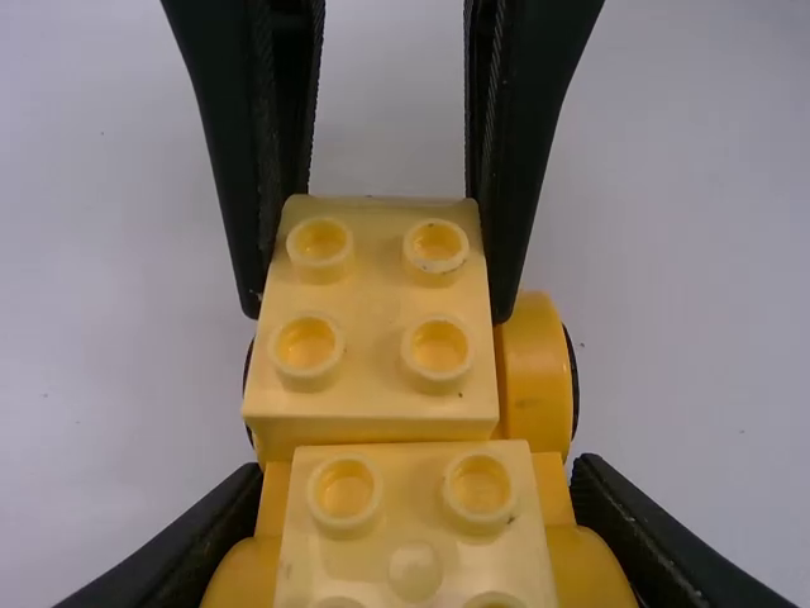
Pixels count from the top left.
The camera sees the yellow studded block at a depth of 0.06 m.
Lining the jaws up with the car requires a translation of 0.02 m right and 0.03 m up.
